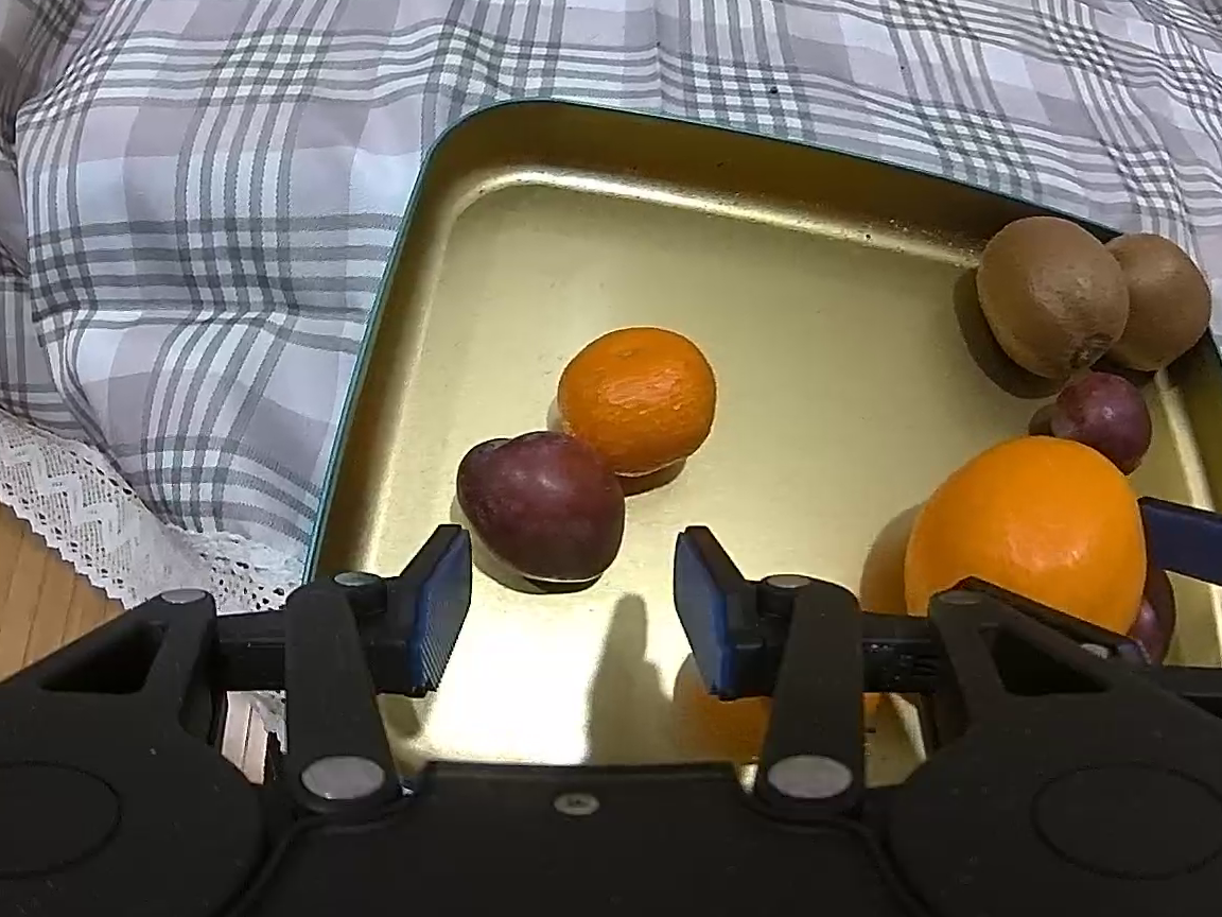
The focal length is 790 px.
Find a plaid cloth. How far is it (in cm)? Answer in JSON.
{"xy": [93, 82], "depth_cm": 27.6}
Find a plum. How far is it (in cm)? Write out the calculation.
Position in the image: (541, 499)
Edge pixels: (460, 507), (624, 507)
Span in the image = 624 - 460 = 164 px
Real span ≈ 4.0 cm
Distance = focal length · real span / span in the image = 790 · 4.0 / 164 = 19.3 cm
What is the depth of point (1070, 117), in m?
0.304
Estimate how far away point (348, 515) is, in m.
0.194
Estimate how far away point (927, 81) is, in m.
0.305
